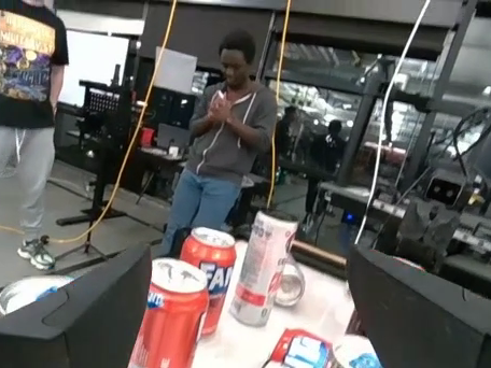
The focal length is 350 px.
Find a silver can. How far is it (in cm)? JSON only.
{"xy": [275, 226], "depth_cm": 44.8}
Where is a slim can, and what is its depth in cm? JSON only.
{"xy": [167, 339], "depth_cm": 28.0}
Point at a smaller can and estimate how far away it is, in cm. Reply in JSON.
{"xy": [354, 367], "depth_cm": 21.2}
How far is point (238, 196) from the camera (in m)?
2.069
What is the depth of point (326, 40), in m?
2.751
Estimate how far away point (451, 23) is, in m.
2.364
